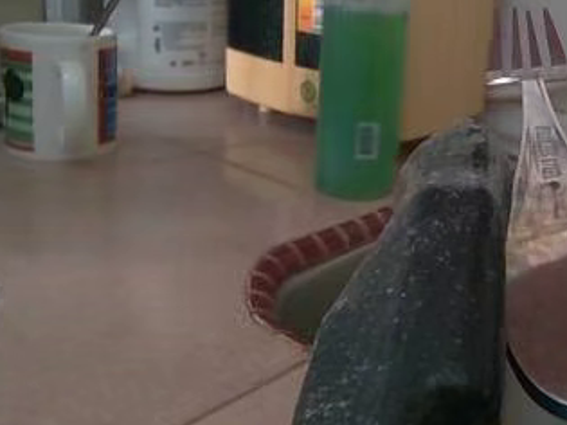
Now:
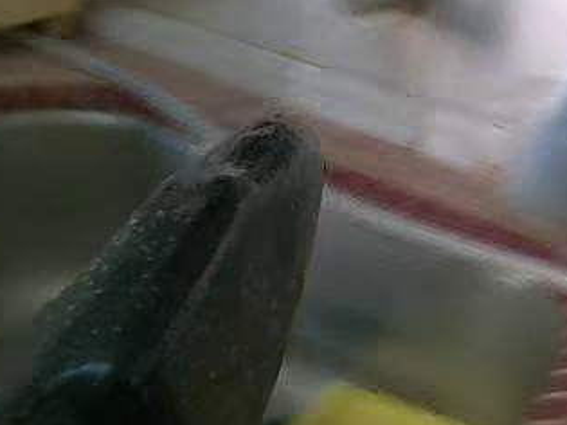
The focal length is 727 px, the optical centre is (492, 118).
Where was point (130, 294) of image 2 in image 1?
on the gripper
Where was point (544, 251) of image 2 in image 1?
out of view
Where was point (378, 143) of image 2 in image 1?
out of view
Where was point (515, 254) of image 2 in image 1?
out of view
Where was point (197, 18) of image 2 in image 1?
out of view
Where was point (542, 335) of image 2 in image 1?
out of view
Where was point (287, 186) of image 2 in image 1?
on the gripper
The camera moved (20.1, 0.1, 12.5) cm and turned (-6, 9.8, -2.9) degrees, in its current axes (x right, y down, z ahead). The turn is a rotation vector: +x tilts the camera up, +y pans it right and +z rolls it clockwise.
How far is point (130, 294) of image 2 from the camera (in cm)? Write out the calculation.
In image 1: it moves with the camera, so can't triangulate
Estimated depth ≈ 6.0 cm
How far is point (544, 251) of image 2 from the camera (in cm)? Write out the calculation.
In image 1: out of view, so can't triangulate
Estimated depth ≈ 39.9 cm
